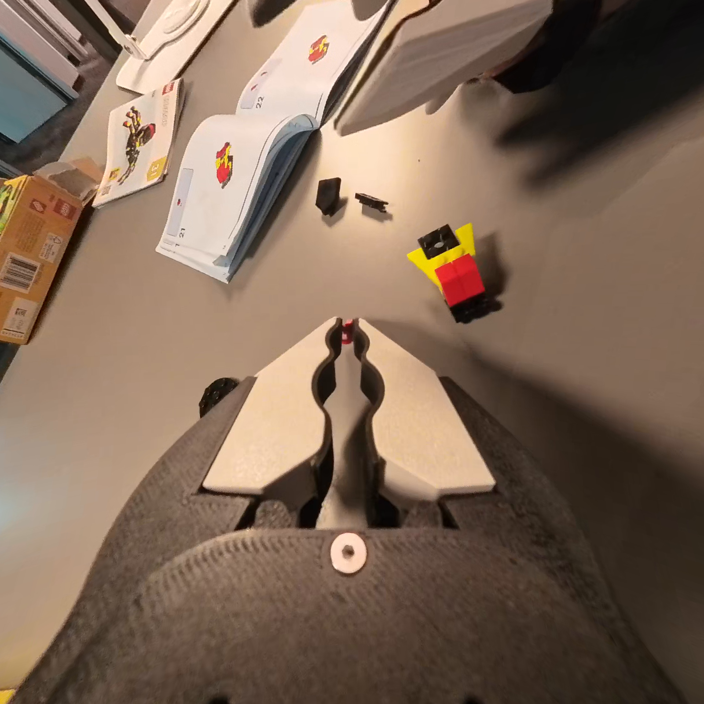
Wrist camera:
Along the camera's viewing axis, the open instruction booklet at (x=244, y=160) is 204 mm out.
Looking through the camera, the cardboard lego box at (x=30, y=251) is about 285 mm away.
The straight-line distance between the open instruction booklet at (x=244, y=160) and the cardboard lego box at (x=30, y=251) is 251 mm.
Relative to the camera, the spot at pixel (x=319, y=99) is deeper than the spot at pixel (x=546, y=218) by 81 mm.
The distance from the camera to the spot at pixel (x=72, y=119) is 2726 mm.
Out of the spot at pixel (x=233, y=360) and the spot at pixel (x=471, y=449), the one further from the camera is the spot at pixel (x=233, y=360).
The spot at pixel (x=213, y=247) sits 210 mm from the camera.
